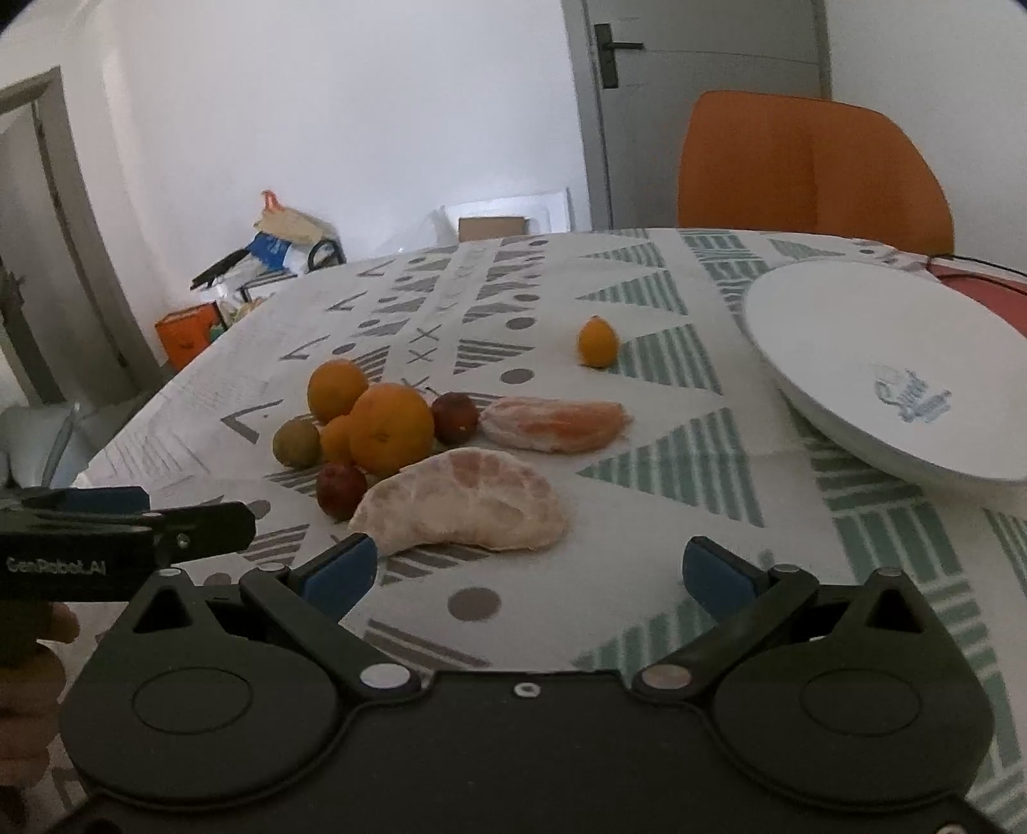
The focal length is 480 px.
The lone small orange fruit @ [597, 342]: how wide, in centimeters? 2.4 centimeters
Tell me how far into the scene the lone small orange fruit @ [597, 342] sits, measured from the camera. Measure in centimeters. 25.9 centimeters
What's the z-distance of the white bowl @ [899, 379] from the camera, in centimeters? 21.2 centimeters
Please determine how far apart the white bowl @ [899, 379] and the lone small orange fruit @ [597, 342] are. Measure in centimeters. 18.0 centimeters
